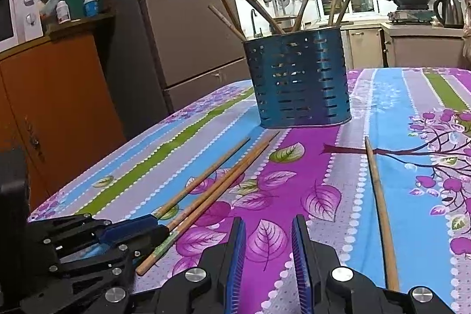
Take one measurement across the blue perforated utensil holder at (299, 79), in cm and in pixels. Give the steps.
Real size ≈ 14.1 cm
Edge pixels: (253, 87), (346, 74)
Apparent size = √((346 − 253)² + (87 − 74)²) = 94 px
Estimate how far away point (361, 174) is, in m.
0.258
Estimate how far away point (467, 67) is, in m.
1.192
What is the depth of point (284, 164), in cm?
30.9
